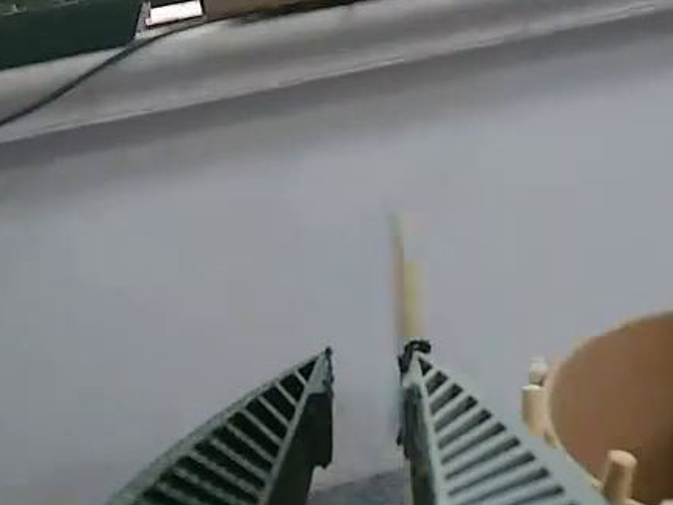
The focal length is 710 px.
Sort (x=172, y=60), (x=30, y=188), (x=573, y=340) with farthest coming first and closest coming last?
1. (x=573, y=340)
2. (x=30, y=188)
3. (x=172, y=60)

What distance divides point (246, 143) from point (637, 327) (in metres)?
0.214

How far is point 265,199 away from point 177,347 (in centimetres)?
9.3

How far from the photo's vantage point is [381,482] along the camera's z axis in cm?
42.0

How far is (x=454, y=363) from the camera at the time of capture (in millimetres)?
403

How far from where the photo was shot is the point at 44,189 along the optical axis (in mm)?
334

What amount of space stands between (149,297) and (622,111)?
0.857 ft

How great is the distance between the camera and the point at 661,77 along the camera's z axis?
0.361 m

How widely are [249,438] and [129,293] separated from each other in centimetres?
26.8

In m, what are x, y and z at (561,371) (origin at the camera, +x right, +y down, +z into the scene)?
(0.054, 0.029, 0.169)

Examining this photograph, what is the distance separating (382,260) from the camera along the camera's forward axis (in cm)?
37.4

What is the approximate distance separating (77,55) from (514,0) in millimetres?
189

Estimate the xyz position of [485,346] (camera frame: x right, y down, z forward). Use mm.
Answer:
(86, 54, 403)

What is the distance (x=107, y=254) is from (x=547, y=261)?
0.764 ft

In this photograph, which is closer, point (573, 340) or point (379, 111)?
point (379, 111)

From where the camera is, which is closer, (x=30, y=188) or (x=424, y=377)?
(x=424, y=377)

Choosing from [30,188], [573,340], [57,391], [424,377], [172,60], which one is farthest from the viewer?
[573,340]

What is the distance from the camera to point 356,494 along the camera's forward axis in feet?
1.357

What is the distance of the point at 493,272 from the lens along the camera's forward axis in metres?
0.387

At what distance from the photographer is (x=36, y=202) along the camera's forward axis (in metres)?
0.336

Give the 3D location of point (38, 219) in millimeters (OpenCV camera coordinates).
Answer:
(-141, -15, 339)

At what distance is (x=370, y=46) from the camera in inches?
12.21
